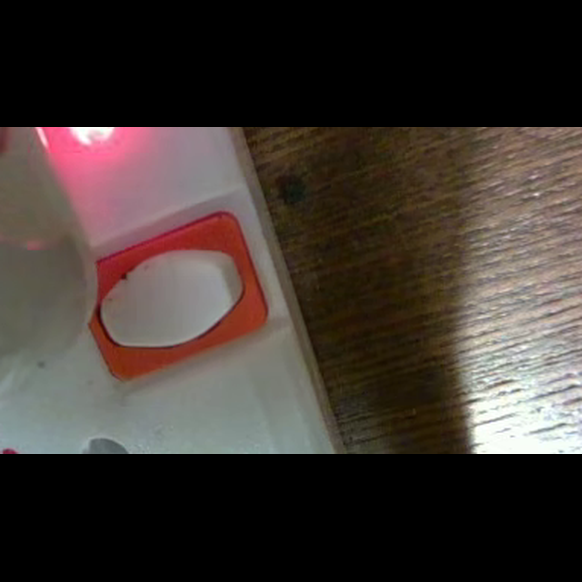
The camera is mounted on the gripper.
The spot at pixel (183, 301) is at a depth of 5.9cm.
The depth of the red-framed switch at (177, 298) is 5.9cm.
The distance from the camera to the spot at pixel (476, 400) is 9.1cm.
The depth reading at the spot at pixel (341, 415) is 9.2cm.
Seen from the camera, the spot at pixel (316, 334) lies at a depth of 8.6cm.
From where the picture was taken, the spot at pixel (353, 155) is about 7.8cm away.
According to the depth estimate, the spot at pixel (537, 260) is 8.3cm from the camera.
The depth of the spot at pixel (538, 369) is 9.0cm.
